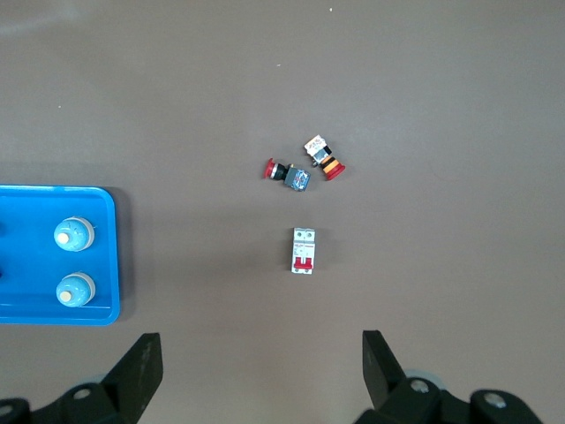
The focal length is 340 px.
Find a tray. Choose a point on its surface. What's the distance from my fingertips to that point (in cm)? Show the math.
Where the fingertips would meet: pixel (262, 337), depth: about 16.4 cm
Tray: pixel (33, 264), depth: about 65.7 cm
Ahead = object depth - fingertip depth = 65.7 - 16.4 = 49.3 cm
Right of the fingertips: about -47.6 cm
Down from the fingertips: about 4.0 cm
Total distance = sqrt(ahead^2 + right^2 + down^2) = sqrt(49.3^2 + (-47.6)^2 + 4.0^2) = 68.6 cm
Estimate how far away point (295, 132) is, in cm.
61.2
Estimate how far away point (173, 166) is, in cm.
62.6
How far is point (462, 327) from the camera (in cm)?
65.3
